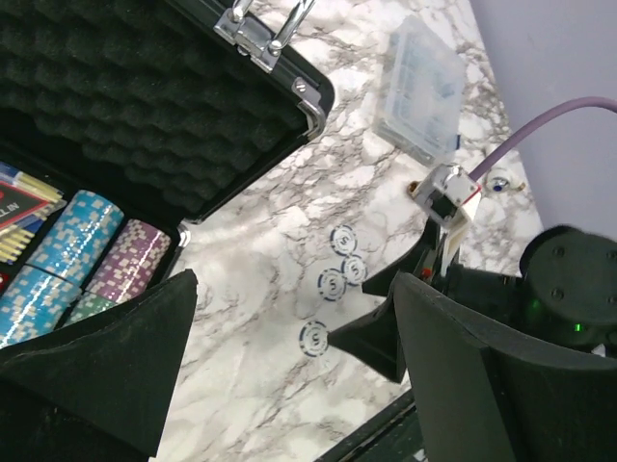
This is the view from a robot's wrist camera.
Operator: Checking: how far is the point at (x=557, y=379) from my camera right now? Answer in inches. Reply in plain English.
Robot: The z-distance from the camera to the point at (x=557, y=379) is 2.1in.
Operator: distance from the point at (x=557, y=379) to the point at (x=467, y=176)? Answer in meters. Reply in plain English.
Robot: The Euclidean distance from the point at (x=557, y=379) to the point at (x=467, y=176) measures 0.249m.
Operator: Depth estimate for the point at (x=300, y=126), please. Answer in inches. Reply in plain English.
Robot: The distance from the camera to the point at (x=300, y=126) is 7.6in.
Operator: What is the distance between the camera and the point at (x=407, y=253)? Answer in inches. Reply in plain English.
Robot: From where the picture was taken, the point at (x=407, y=253) is about 15.3in away.
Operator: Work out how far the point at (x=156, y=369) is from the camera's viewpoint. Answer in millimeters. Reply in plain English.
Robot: Along the camera's viewing axis, the point at (x=156, y=369) is 113mm out.
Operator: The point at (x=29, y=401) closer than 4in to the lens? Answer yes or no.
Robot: Yes.
